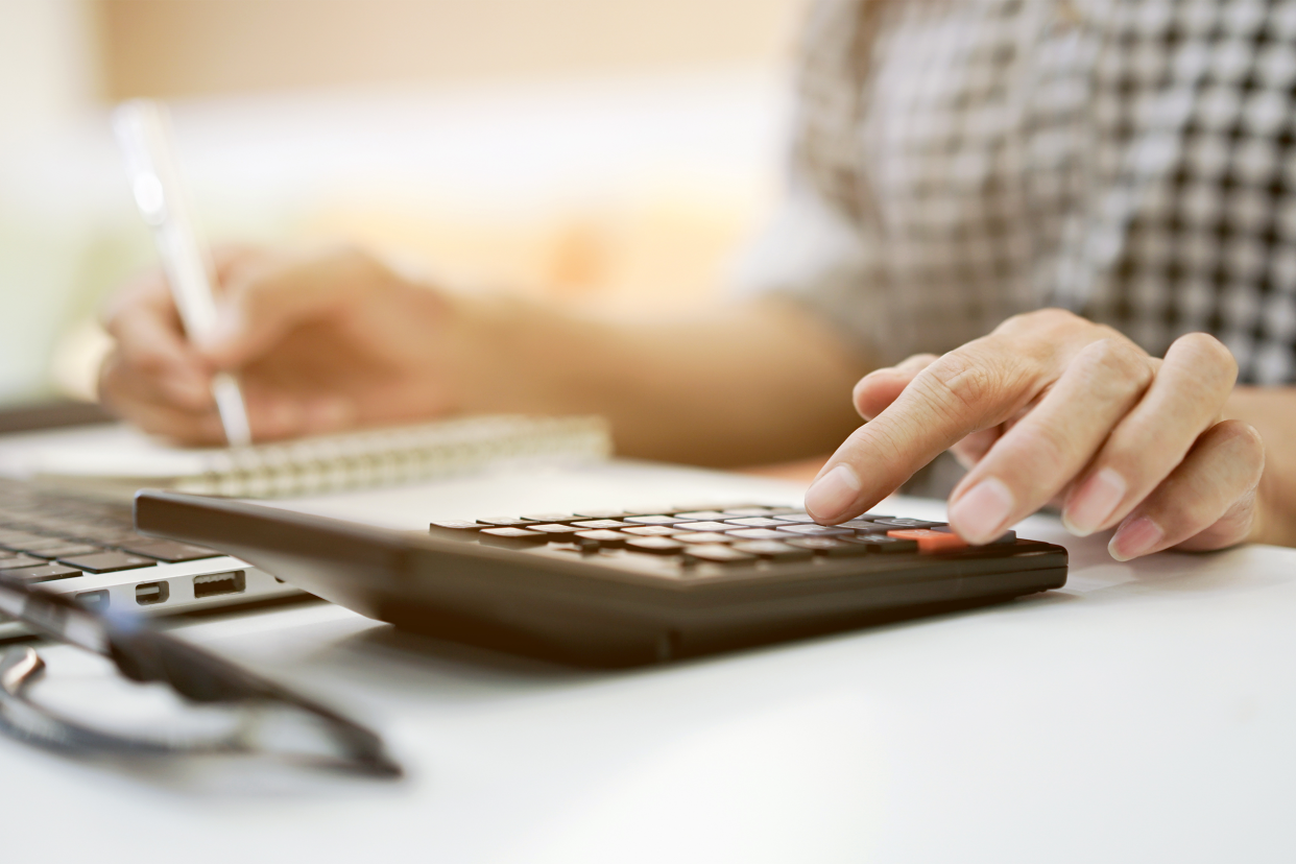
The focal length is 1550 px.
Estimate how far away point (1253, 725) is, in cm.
26.3
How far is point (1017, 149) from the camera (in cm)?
64.9
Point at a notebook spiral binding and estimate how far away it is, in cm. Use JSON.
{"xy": [398, 454], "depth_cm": 51.1}
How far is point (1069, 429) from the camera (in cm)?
32.4
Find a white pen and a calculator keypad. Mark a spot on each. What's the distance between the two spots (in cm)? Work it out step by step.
White pen: at (175, 239), depth ≈ 63.8 cm
Calculator keypad: at (711, 536), depth ≈ 31.0 cm
Offset in the image plane ≈ 23.0 cm
Depth offset = 63.8 − 31.0 = 32.8 cm
Straight-line distance = √(offset in the image plane² + depth offset²) = √(23.0² + 32.8²) = 40.1 cm
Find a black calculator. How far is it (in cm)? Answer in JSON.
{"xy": [621, 575], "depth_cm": 26.9}
